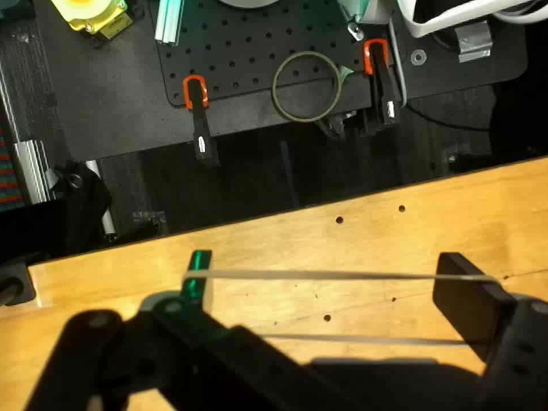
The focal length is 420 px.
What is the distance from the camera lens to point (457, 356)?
1.899ft

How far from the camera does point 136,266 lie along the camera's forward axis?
0.55 m

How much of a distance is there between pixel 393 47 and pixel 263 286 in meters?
0.36

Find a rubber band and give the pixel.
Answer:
[318,275]

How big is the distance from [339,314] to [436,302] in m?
0.41

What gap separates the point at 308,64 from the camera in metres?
0.57

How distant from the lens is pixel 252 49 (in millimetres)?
559

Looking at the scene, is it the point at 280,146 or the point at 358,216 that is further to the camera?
the point at 280,146

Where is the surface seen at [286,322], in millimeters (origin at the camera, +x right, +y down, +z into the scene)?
(17, 156, 562)

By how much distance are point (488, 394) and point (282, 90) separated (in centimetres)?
53.0

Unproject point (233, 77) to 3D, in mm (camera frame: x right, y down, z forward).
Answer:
(-55, -171, 561)

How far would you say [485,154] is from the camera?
136.4cm

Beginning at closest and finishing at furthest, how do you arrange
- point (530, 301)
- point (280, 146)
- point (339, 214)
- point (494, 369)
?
point (494, 369), point (530, 301), point (339, 214), point (280, 146)

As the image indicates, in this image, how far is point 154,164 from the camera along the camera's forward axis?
1.33 m

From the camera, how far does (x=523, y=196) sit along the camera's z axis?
1.792 feet

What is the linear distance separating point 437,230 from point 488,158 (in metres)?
0.88

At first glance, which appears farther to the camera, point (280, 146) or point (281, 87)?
point (280, 146)

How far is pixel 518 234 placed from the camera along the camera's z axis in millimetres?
553
